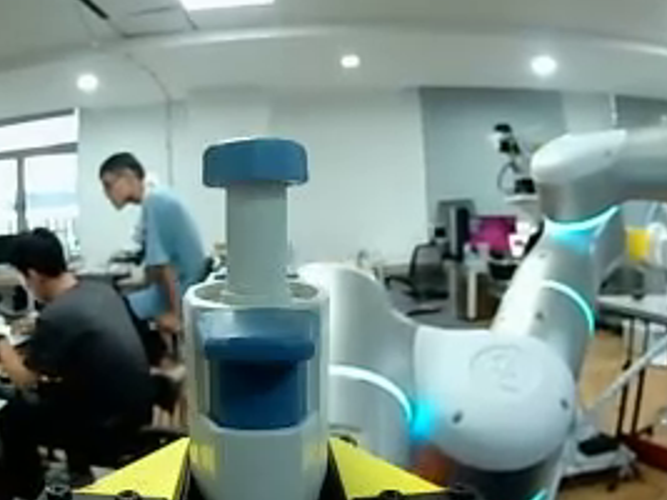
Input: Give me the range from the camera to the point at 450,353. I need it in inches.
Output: 12.8 inches.
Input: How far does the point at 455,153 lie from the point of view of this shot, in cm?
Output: 548.8 centimeters.
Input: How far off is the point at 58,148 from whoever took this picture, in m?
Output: 5.154 meters.
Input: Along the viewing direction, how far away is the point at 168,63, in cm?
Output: 415.0 centimeters.
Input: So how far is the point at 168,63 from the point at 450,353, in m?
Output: 4.408 meters.
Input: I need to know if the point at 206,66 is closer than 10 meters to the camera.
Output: Yes.
